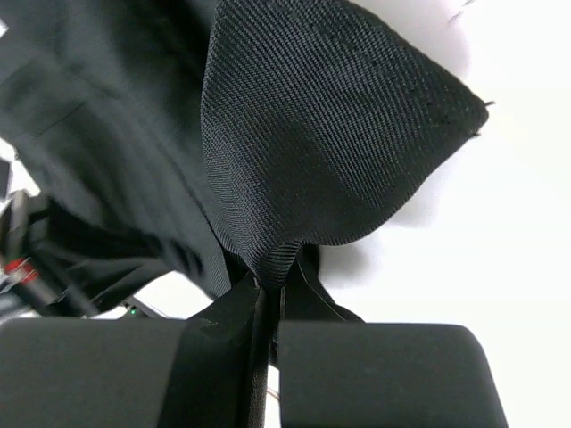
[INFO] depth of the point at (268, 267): 11 cm
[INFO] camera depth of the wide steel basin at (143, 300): no wide steel basin visible
